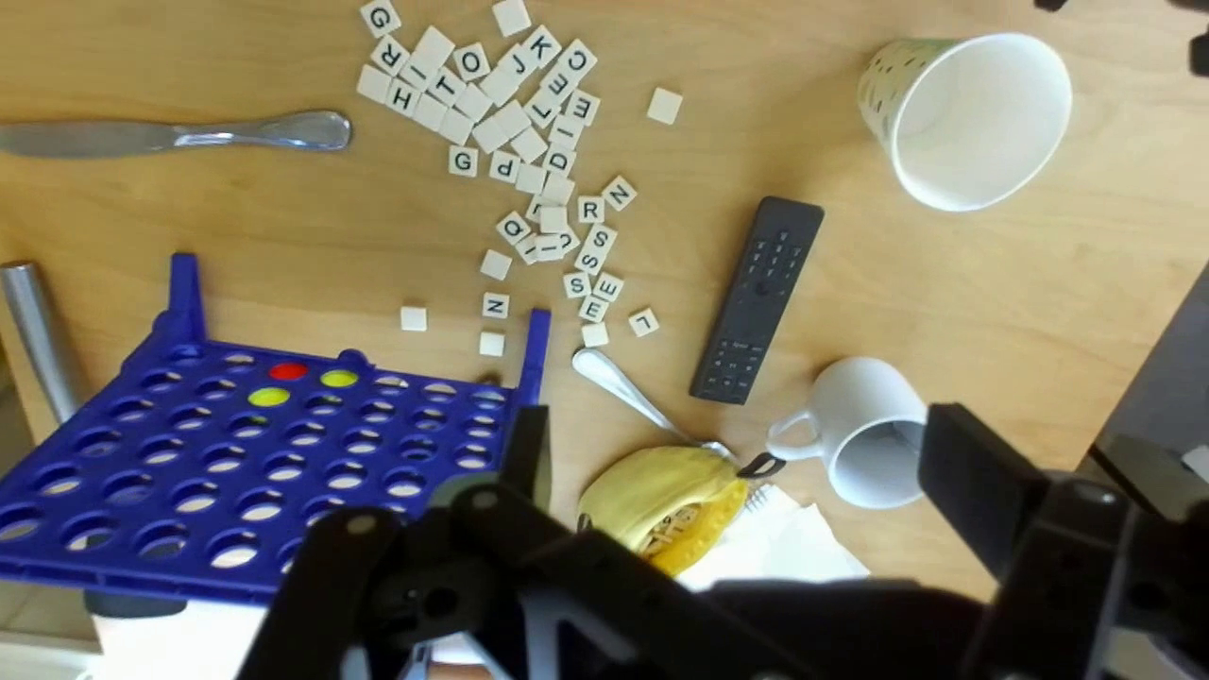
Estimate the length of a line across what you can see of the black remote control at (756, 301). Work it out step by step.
Real size ≈ 4.4 cm
Edges: (729, 290), (782, 312)
Size in the image = √((782 − 729)² + (312 − 290)²) = 57 px
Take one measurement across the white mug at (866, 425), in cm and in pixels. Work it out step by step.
Real size ≈ 9.5 cm
Edges: (832, 483), (899, 373)
Size in the image = √((899 − 832)² + (483 − 373)²) = 129 px
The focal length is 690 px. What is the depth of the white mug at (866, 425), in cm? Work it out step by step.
Depth = focal length × real size ÷ size in the image = 690 × 9.5 ÷ 129 = 50.8 cm
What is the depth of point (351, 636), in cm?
8.5
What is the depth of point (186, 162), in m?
0.486
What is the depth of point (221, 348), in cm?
50.7
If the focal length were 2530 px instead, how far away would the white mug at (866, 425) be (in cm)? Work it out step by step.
Depth = focal length × real size ÷ size in the image = 2530 × 9.5 ÷ 129 = 186.3 cm
